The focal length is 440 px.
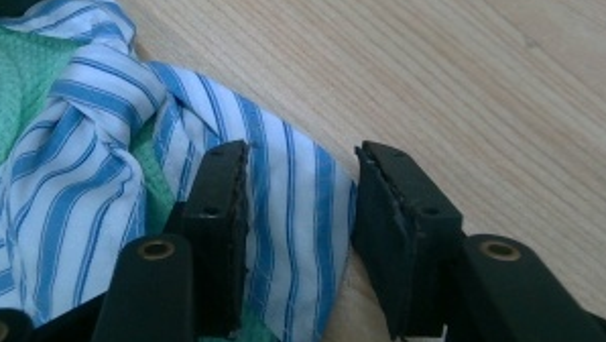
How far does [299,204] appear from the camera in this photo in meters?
0.091

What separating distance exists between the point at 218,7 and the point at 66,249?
81mm

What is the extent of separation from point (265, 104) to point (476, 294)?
0.076 m

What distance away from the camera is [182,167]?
100 mm

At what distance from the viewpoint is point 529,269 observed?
2.61 inches

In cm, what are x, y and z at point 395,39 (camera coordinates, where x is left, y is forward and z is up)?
(-2.6, 12.8, 3.8)

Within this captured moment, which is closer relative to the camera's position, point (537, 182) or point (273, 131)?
point (273, 131)

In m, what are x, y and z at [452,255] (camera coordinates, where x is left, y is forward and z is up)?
(-0.023, 0.072, -0.013)

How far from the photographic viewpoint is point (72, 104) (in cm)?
10.0

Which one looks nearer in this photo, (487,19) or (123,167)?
(123,167)

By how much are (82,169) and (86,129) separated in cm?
1.1

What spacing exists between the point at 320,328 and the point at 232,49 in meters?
0.078

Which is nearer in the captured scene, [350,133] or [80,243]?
[80,243]

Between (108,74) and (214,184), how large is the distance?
0.160 feet

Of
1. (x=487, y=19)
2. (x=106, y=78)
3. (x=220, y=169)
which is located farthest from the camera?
(x=487, y=19)

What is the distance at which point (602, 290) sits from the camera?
0.111m

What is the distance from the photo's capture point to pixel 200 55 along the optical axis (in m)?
0.125

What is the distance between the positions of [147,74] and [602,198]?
118 mm

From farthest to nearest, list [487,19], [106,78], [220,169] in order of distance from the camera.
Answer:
[487,19]
[106,78]
[220,169]

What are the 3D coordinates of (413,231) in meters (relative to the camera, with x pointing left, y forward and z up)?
(-0.017, 0.071, -0.009)

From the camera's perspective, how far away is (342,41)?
0.127m

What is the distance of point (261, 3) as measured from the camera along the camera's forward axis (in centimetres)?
13.0

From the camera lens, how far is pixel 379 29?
129mm
